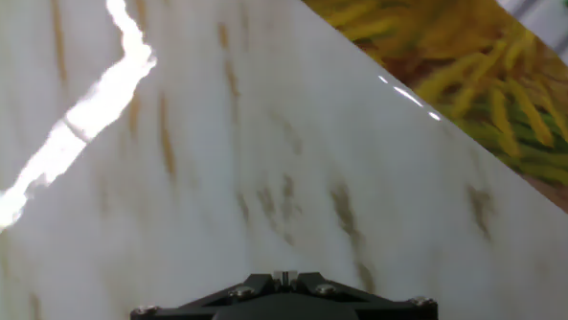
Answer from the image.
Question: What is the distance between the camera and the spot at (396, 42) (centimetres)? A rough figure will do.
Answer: 33 cm

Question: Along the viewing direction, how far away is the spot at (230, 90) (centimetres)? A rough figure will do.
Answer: 34 cm

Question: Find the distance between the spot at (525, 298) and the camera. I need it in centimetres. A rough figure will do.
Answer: 32 cm

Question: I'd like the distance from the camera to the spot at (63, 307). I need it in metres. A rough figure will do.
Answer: 0.35 m

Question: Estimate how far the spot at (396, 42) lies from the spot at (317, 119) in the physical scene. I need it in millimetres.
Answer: 82 mm

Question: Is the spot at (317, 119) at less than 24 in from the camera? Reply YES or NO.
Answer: YES

